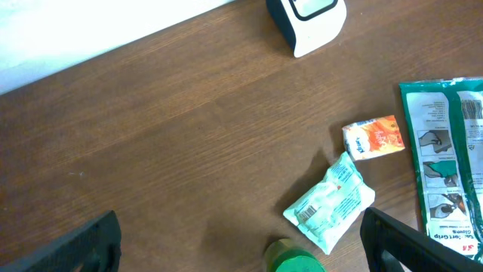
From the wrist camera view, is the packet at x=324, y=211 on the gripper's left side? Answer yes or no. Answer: No.
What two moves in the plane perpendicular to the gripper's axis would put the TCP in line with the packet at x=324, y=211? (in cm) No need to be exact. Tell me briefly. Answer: You'd move 12 cm right and 17 cm down.
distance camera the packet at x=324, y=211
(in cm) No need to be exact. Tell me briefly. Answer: About 34 cm.
